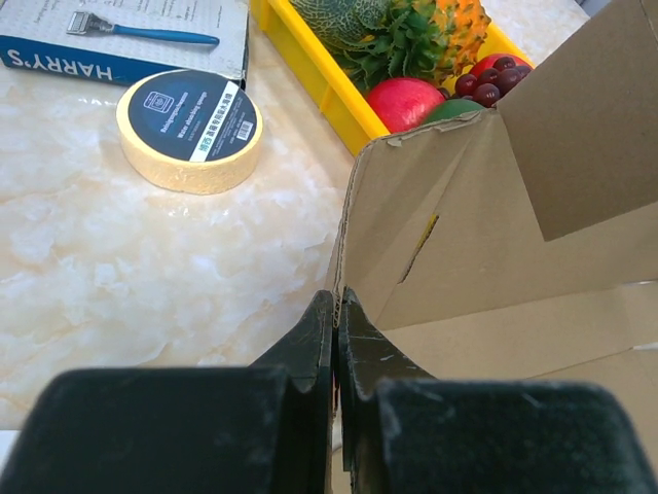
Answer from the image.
Query: I'm curious how wide the tape roll is.
(A) 1.4 centimeters
(B) 2.7 centimeters
(C) 10.3 centimeters
(D) 5.3 centimeters
Result: (C)
Query: between the yellow fruit tray and the tape roll which is further from camera
(A) the yellow fruit tray
(B) the tape roll
Result: (A)
Query: i need the depth for the cardboard at pixel 497,242
(A) 24.1 centimeters
(B) 12.8 centimeters
Result: (A)
